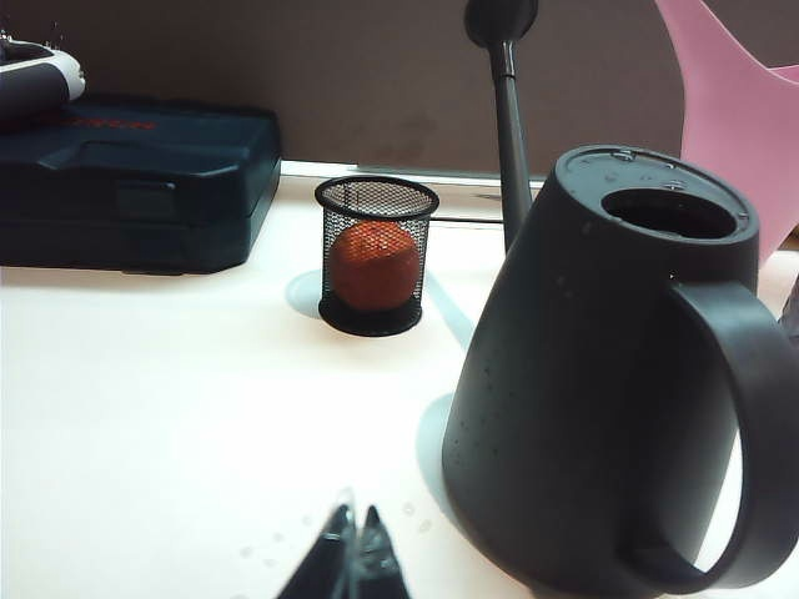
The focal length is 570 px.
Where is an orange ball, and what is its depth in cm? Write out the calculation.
Location: (373, 256)
Endpoints: (328, 266), (418, 266)
Span in pixels = 418 - 328 = 90 px
True span: about 6.7 cm
Distance from the camera = focal length * true span / span in pixels = 570 * 6.7 / 90 = 42.4 cm
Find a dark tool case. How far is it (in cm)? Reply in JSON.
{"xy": [131, 181], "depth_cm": 44.0}
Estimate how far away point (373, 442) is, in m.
0.330
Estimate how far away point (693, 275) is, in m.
0.197
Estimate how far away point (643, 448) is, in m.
0.215
